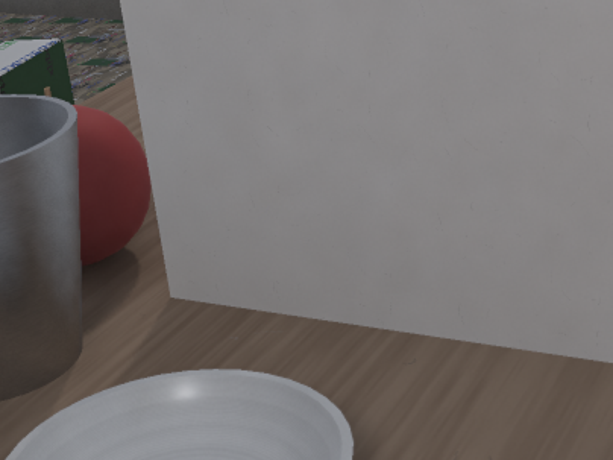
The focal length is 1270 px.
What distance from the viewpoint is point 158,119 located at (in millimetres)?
468

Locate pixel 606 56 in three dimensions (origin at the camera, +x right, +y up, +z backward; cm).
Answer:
(8.8, 5.1, -37.6)

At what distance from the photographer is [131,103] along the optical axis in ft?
2.482

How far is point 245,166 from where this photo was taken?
0.457 m

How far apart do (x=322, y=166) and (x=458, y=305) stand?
0.067 m

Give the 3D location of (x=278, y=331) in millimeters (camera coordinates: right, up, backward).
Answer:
(-10, -37, -463)

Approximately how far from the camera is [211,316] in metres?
0.481

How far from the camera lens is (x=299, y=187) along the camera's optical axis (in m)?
0.449

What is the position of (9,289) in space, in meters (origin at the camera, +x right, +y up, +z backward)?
(-0.098, -0.020, -0.420)

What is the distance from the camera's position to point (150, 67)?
1.508 feet

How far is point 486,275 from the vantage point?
42.6 cm

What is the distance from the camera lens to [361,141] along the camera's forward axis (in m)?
0.429

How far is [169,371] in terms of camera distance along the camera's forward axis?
44.5cm
